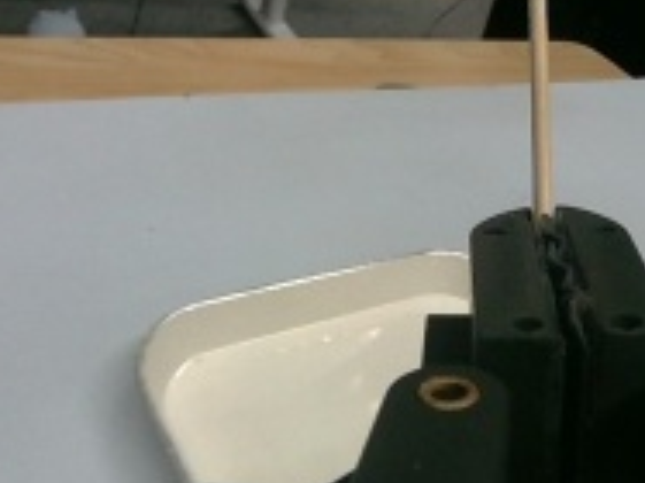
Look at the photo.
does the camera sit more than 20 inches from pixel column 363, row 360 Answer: No
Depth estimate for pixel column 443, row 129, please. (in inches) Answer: 16.5 inches
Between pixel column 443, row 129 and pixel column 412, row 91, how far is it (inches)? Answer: 1.7 inches
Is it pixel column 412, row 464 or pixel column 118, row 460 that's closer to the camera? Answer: Pixel column 412, row 464
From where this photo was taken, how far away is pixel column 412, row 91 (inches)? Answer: 17.7 inches
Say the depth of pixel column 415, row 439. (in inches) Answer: 2.6 inches
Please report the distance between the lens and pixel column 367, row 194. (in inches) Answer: 14.0 inches
